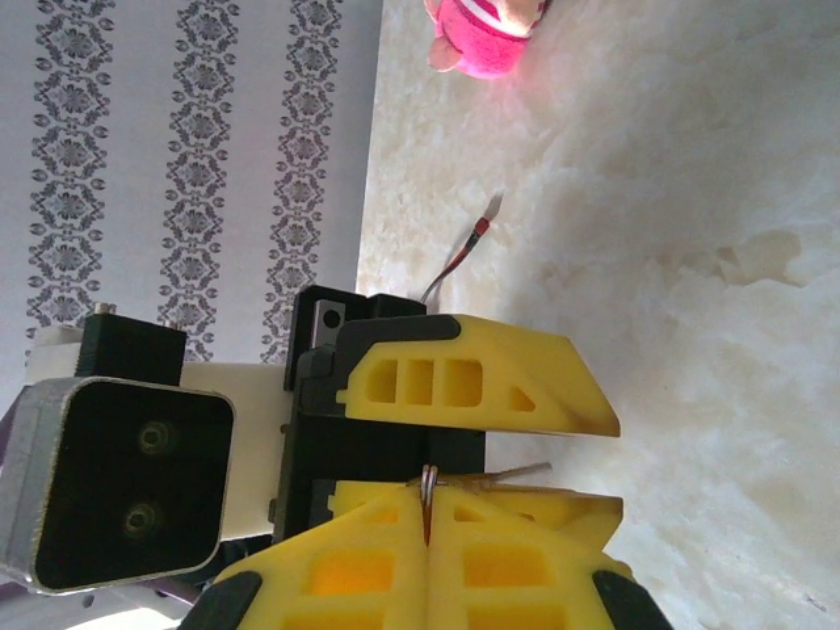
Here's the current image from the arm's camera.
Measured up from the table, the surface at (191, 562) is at 255 mm.
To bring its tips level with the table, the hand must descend 222 mm.
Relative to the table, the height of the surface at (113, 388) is 272 mm.
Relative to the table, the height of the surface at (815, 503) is 0 mm.
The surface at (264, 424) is 231 mm above the table.
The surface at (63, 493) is 280 mm above the table.
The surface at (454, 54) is 59 mm above the table.
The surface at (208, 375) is 250 mm above the table.
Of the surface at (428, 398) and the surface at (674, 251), the surface at (674, 251) is lower.
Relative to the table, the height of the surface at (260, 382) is 233 mm.
